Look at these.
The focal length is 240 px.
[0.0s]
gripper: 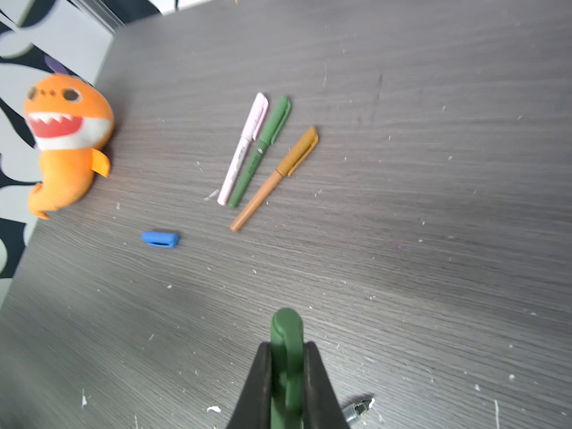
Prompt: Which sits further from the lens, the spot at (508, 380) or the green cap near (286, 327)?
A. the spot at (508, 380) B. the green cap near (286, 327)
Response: A

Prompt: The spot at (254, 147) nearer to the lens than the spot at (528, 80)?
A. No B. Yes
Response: A

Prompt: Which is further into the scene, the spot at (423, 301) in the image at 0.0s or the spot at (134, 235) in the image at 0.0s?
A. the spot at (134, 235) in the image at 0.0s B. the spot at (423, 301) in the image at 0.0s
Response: A

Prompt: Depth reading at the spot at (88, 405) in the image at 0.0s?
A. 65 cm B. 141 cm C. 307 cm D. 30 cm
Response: D

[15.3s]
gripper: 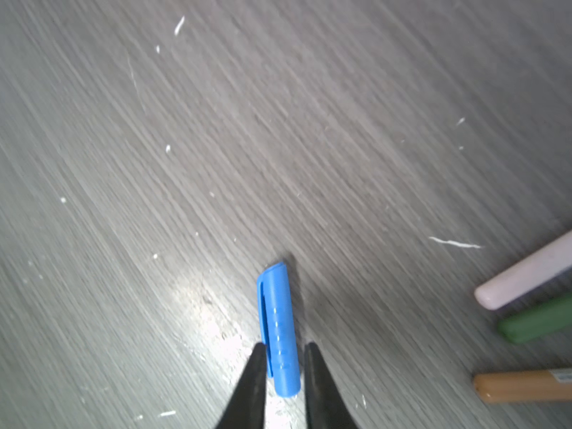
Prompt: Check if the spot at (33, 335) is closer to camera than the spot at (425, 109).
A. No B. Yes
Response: A

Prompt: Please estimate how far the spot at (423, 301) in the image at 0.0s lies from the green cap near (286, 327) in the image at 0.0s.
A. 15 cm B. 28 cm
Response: A

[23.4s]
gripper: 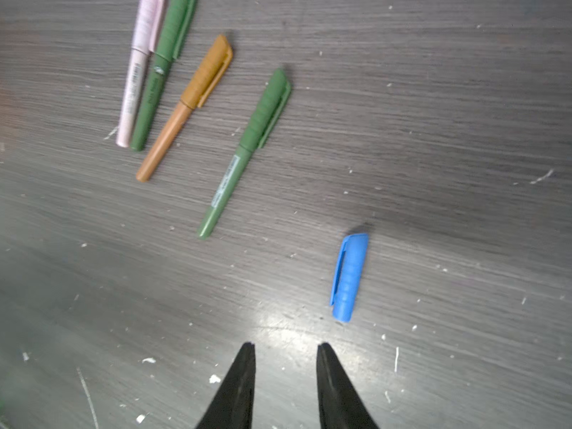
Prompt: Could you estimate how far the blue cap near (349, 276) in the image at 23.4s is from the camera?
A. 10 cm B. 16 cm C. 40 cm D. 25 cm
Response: B

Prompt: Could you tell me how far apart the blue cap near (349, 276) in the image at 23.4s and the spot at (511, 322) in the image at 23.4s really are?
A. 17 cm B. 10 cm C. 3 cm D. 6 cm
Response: B

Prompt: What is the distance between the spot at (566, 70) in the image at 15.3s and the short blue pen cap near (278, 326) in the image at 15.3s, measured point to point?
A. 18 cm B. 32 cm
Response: A

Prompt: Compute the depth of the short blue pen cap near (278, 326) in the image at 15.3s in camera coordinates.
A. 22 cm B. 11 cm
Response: B

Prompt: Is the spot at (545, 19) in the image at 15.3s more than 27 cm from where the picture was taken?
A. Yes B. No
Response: B

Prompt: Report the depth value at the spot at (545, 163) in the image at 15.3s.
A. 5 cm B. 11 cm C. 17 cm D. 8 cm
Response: B

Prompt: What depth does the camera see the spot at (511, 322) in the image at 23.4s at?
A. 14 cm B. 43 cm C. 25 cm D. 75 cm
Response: A

